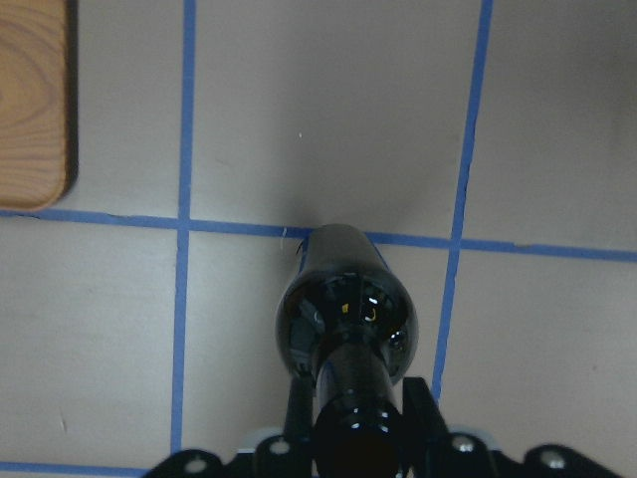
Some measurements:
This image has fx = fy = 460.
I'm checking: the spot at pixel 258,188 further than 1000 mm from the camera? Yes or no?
no

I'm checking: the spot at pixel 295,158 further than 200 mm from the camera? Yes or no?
yes

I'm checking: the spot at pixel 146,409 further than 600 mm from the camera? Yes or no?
no

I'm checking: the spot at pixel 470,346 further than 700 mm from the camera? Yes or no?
no

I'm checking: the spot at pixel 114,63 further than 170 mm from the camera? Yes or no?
yes

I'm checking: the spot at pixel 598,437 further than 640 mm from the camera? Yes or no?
no

